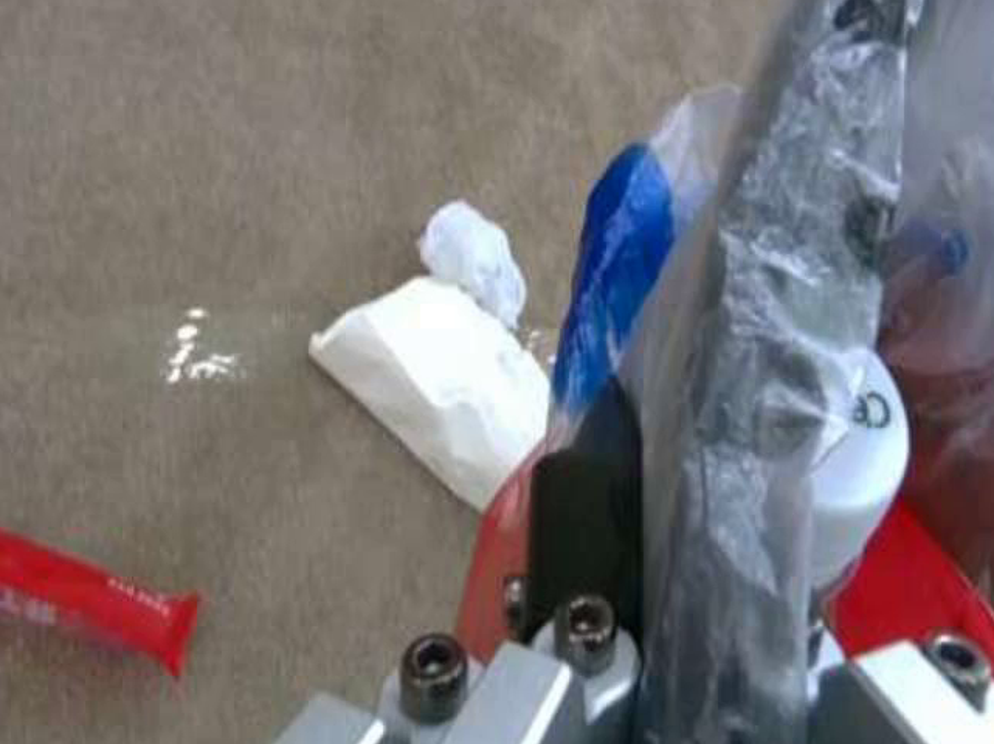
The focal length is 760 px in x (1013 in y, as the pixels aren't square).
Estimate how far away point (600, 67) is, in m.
0.832
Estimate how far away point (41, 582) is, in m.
0.373
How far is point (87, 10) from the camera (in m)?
0.537
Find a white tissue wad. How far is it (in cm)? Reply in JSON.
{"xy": [431, 365], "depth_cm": 51.9}
